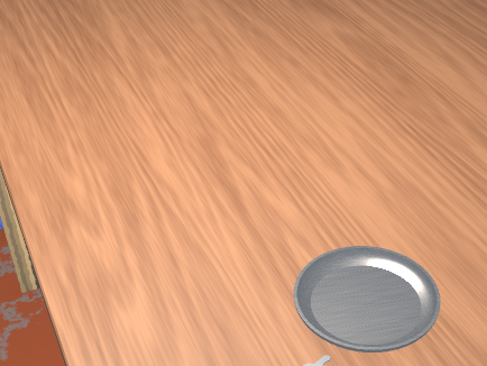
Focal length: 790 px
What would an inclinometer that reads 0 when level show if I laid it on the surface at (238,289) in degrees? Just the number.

0

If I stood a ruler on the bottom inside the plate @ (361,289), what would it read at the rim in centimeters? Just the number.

1.3

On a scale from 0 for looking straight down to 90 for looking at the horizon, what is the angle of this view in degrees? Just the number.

53

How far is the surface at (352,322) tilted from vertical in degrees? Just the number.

90

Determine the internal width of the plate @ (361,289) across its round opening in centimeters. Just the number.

14.3

